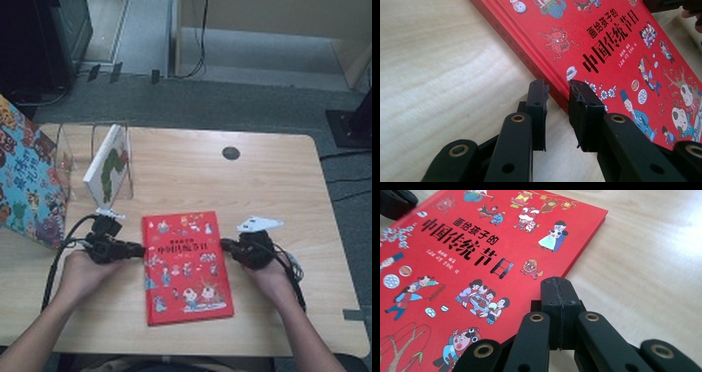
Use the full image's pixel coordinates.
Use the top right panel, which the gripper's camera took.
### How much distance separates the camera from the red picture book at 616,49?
approx. 6 in

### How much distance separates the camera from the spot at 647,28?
approx. 8 in

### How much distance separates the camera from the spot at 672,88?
approx. 7 in

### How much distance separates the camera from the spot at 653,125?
approx. 6 in

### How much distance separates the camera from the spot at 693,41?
approx. 10 in

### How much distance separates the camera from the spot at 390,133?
approx. 3 in

